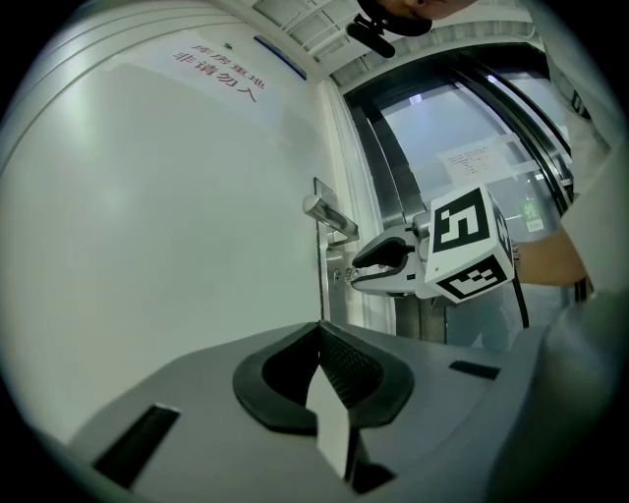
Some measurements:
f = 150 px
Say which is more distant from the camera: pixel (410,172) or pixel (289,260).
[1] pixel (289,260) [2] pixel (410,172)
2

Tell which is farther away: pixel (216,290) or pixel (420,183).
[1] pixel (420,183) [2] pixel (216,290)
1

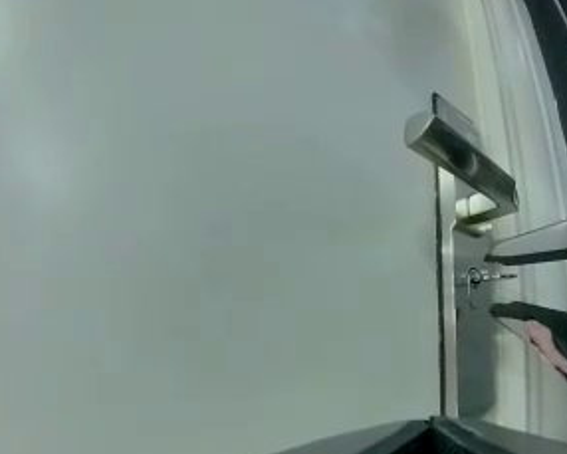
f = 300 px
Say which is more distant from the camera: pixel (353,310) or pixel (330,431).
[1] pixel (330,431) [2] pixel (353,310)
2

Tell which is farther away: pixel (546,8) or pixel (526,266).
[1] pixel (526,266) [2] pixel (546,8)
2

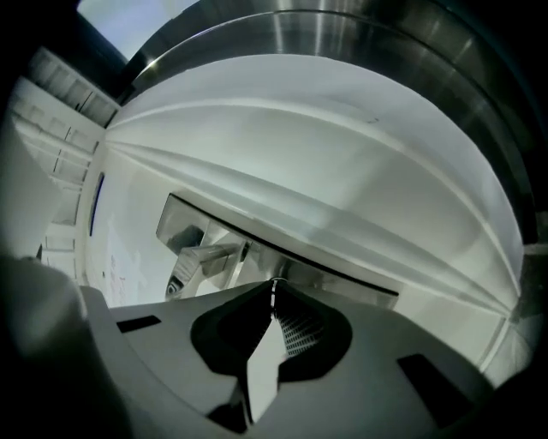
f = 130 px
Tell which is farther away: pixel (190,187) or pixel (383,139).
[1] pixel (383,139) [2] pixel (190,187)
2

